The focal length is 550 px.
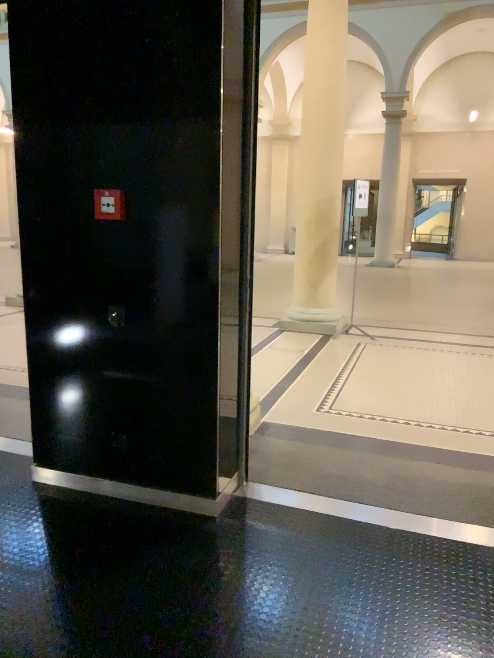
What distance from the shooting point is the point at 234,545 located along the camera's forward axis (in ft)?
7.96

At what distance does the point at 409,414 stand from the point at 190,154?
8.46ft

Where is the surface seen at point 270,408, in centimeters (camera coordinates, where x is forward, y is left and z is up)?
(406, -18, -64)

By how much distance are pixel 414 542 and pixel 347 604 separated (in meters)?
0.52

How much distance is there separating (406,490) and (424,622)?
0.94 m

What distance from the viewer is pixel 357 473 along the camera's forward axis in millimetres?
3096

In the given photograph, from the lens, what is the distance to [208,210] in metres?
2.37

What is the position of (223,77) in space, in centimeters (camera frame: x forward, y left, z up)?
(225, 9, 100)

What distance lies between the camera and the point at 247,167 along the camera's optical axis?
8.57ft

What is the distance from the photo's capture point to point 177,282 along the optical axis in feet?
8.20

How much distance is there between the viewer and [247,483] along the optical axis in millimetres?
2943

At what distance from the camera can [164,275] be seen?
250 centimetres

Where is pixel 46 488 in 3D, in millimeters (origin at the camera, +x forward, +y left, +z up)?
(2824, 1027, -857)

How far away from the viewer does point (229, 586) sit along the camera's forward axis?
2.17 metres

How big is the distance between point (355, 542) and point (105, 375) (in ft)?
4.59

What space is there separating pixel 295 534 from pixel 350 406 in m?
1.77

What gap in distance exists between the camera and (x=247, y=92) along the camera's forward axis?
2.50 m

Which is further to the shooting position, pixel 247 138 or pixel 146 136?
pixel 247 138

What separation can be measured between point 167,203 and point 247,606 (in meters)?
1.67
